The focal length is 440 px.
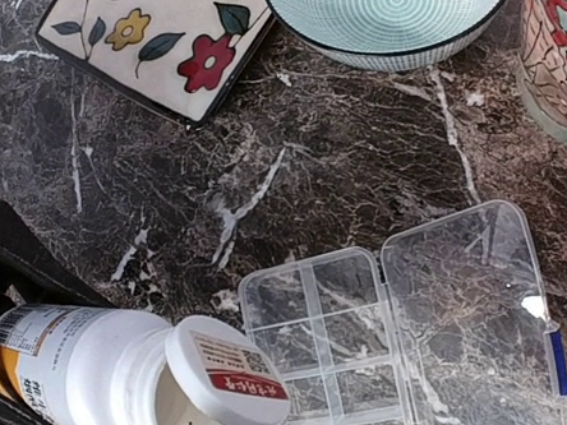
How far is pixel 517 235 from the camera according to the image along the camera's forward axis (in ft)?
0.580

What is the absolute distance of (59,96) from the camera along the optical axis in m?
0.296

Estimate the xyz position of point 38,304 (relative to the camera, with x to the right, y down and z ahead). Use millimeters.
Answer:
(-101, 37, 159)

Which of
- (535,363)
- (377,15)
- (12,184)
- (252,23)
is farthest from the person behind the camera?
(12,184)

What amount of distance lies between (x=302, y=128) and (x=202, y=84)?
6.1 centimetres

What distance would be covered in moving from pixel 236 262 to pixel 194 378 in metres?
0.124

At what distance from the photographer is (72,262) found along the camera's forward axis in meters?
0.263

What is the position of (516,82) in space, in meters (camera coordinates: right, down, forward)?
(0.113, -0.065, 0.187)

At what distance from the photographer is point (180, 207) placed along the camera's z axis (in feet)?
0.786

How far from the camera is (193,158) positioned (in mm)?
242

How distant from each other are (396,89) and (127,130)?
0.543ft

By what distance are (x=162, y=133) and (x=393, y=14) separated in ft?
0.483

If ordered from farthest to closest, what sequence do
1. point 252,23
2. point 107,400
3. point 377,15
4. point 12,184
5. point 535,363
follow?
point 12,184, point 252,23, point 377,15, point 535,363, point 107,400

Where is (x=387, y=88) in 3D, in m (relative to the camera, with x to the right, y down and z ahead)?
(0.052, -0.062, 0.210)

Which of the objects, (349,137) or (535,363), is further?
(349,137)

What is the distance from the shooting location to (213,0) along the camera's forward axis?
24.6 centimetres

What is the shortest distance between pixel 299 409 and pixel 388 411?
4.4 cm

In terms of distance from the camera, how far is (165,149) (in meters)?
0.250

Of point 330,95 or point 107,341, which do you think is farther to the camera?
point 330,95

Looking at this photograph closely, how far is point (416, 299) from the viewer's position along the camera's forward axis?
18.9 cm

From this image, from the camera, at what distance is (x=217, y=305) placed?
0.729 feet

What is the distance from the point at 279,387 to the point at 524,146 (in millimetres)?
154

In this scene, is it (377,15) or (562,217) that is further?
(377,15)
